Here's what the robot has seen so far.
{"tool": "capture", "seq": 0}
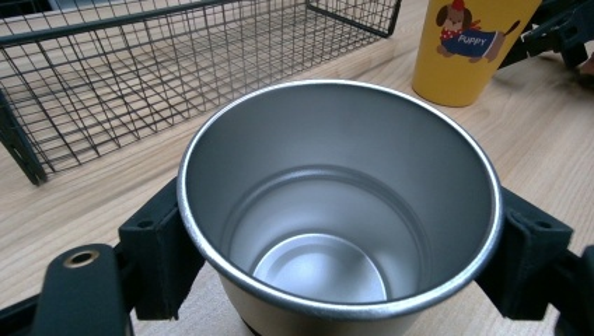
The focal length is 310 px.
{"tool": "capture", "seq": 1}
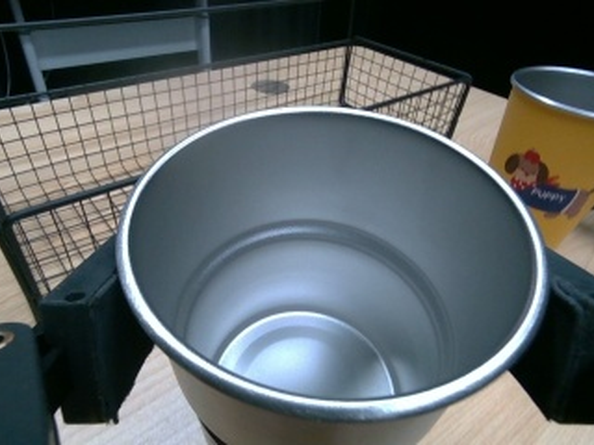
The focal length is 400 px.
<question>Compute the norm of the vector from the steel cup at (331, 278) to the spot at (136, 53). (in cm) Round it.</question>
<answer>about 185 cm</answer>
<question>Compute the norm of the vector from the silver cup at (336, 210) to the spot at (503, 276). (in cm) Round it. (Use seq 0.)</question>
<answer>about 6 cm</answer>
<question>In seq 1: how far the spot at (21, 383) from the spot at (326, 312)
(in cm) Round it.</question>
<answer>about 9 cm</answer>
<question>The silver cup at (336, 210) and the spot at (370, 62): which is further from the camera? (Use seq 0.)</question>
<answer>the spot at (370, 62)</answer>
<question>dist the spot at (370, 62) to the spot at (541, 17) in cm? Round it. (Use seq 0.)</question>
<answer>about 18 cm</answer>
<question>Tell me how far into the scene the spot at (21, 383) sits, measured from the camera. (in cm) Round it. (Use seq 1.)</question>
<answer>about 5 cm</answer>
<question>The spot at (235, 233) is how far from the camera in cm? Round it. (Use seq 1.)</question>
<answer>about 10 cm</answer>
